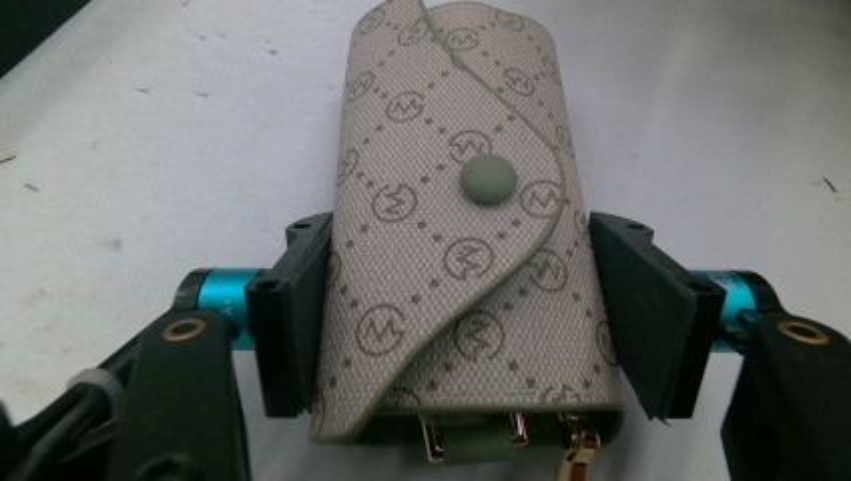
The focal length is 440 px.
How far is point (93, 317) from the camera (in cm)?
10.3
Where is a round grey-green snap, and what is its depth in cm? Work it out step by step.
Pixel: (486, 181)
Opposite edges: (460, 180), (516, 180)
Size in pixels = 516 - 460 = 56 px
True size: about 1.0 cm
Depth = focal length * true size / size in pixels = 440 * 1.0 / 56 = 7.9 cm
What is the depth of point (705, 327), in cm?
6.6
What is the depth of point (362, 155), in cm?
9.0
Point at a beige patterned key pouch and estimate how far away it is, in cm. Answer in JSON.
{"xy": [452, 229], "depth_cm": 7.9}
